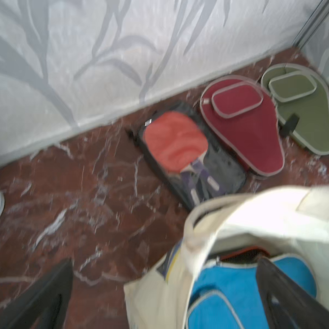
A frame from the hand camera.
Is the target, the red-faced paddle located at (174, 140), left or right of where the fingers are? Right!
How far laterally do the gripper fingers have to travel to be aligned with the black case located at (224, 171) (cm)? Probably 14.7 cm to the right.
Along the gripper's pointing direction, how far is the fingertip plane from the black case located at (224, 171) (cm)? Something like 33.1 cm.
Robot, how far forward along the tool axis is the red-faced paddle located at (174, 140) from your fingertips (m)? Approximately 0.385 m.
